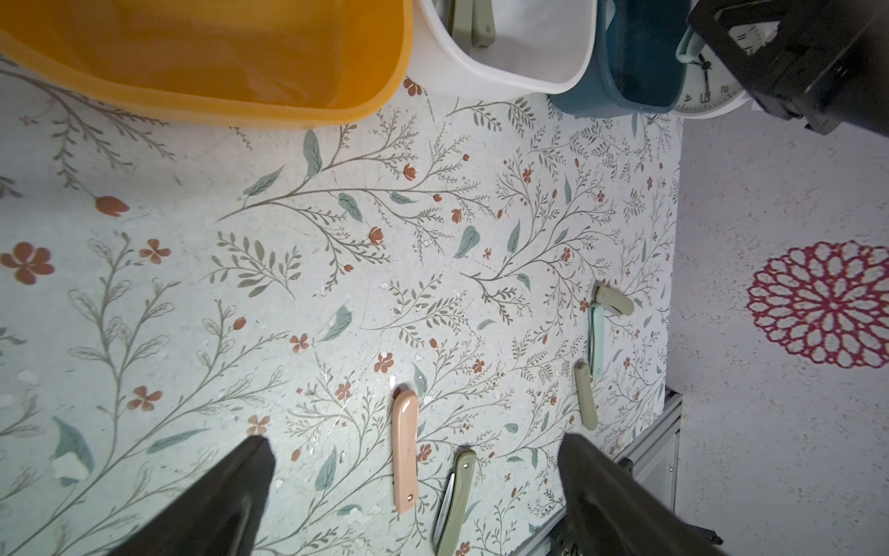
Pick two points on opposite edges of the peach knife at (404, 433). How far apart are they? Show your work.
True span ≈ 10.7 cm
Endpoints: (404, 513), (405, 385)
Apparent span = √((405 - 404)² + (513 - 385)²) = 128 px
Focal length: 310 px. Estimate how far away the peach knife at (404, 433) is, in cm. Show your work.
Distance from the camera = focal length × true span / apparent span = 310 × 10.7 / 128 = 25.9 cm
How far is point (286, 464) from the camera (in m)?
0.21
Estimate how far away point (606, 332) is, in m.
0.44
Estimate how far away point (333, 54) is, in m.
0.20
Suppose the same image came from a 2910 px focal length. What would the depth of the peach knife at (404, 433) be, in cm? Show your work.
Distance from the camera = focal length × true span / apparent span = 2910 × 10.7 / 128 = 243.3 cm
